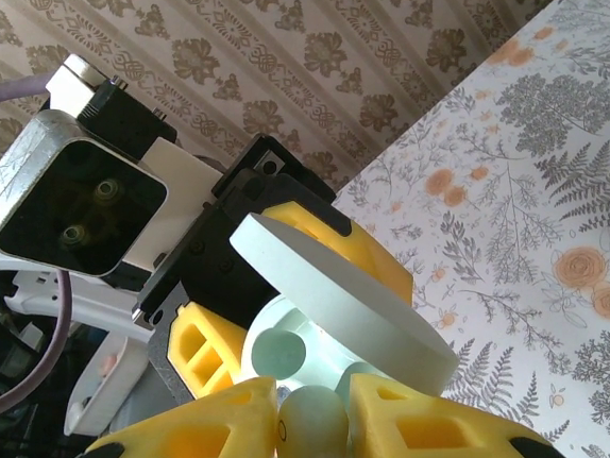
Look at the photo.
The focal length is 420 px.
Query: Has the spot at (484, 47) got more than 1.2m of space between it and the camera?
Result: No.
Query: What's nearer the camera in this picture, the spot at (532, 424) or the spot at (124, 252)? Answer in a sentence.
Result: Between the spot at (532, 424) and the spot at (124, 252), the one closer to the camera is the spot at (124, 252).
Query: The spot at (162, 307) or the spot at (573, 155): which one is farther away from the camera? Answer in a sentence.
Result: In terms of distance to the camera, between the spot at (162, 307) and the spot at (573, 155) the larger belongs to the spot at (573, 155).
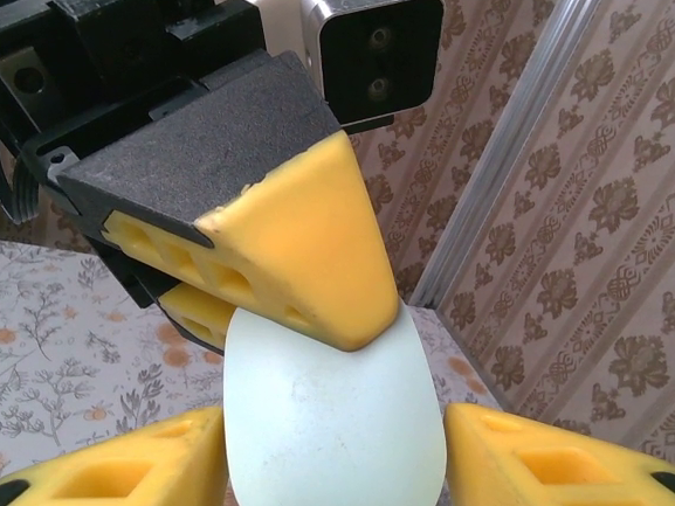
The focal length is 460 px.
Query: Has the spot at (247, 452) got more than 0.034m of space between it and the camera?
Result: Yes.
Query: What's nearer the camera in this picture, the spot at (38, 348) or the spot at (393, 360)? Answer in a sentence.
Result: Between the spot at (38, 348) and the spot at (393, 360), the one closer to the camera is the spot at (393, 360).
Query: The spot at (428, 130) or the spot at (104, 208): which one is farther away from the camera? Answer in a sentence.
Result: In terms of distance to the camera, between the spot at (428, 130) and the spot at (104, 208) the larger belongs to the spot at (428, 130).
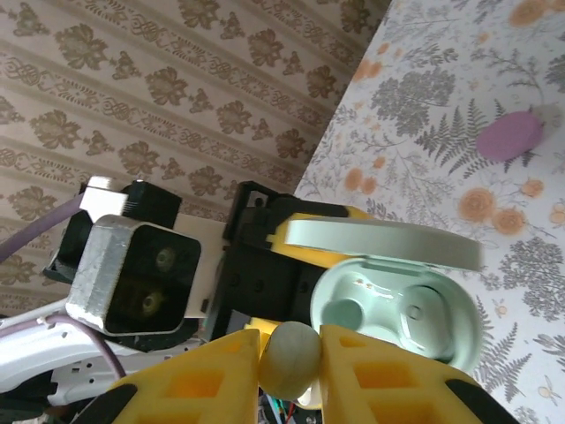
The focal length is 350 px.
Query: Has the spot at (94, 206) got more than 0.1m of space between it and the camera?
Result: Yes.
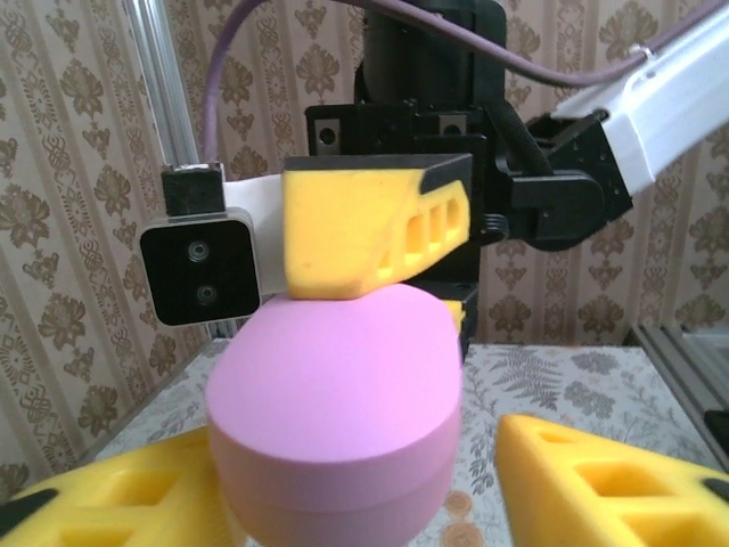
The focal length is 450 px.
Query: Has the spot at (695, 280) got more than 0.48m of space between it and the camera?
Result: Yes.
